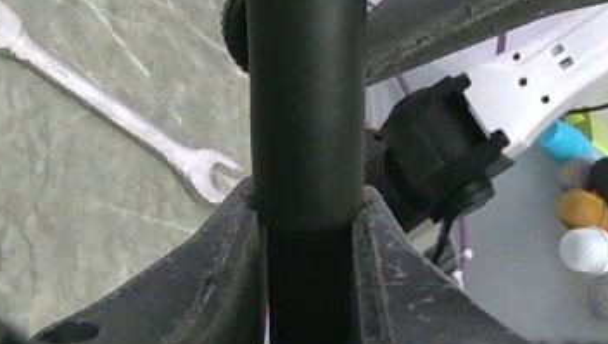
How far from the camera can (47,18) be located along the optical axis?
0.530 meters

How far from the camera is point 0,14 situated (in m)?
0.499

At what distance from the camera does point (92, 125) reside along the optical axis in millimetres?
504

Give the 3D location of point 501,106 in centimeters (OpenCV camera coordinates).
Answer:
(13.1, -4.4, 48.4)

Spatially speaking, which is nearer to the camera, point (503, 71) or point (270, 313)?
point (270, 313)

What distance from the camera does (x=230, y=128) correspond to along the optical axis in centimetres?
57.8

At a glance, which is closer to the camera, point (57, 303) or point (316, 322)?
point (316, 322)

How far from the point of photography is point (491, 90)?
19.19 inches

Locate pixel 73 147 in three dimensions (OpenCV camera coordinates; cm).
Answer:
(-14.7, -1.6, 48.6)

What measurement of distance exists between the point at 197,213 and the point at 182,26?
0.175 meters

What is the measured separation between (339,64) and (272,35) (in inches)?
0.43

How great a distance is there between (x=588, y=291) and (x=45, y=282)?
1.742 ft

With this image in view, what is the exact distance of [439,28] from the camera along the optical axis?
131 mm

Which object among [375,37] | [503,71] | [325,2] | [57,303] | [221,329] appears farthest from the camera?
[503,71]

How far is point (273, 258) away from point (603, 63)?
0.400m

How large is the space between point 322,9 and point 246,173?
0.458 metres

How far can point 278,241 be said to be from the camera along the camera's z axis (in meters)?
0.119

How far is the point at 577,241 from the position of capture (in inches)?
29.00

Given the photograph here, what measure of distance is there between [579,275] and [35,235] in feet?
1.770

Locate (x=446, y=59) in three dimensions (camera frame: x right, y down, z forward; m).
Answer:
(0.106, -0.083, 0.542)

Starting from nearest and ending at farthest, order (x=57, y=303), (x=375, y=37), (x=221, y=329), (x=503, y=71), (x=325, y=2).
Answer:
(x=221, y=329) < (x=325, y=2) < (x=375, y=37) < (x=57, y=303) < (x=503, y=71)

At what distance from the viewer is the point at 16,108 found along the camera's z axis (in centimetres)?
47.6

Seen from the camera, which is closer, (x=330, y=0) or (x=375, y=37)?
(x=330, y=0)
